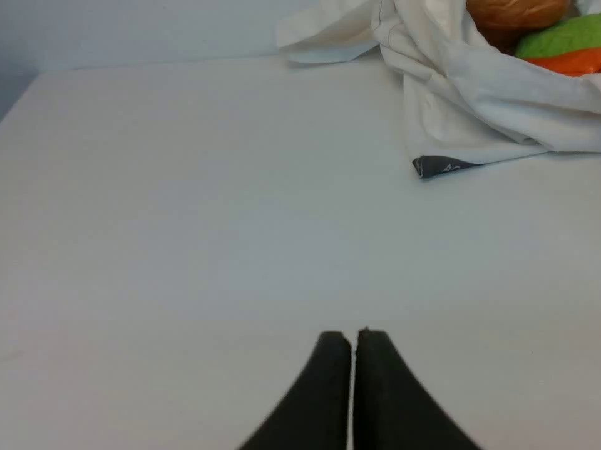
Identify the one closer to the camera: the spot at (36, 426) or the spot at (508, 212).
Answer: It's the spot at (36, 426).
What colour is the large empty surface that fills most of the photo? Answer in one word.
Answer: White
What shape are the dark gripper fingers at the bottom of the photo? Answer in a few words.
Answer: Wedge-like, narrowing towards the tips
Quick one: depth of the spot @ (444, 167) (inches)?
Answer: The camera is 14.1 inches from the spot @ (444, 167).
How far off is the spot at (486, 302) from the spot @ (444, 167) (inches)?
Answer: It's about 4.3 inches.
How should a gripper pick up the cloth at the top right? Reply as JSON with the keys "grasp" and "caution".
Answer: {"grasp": "pinch a raised fold of the fabric between the fingers", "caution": "lift slowly so the items beside it are not dragged or knocked"}
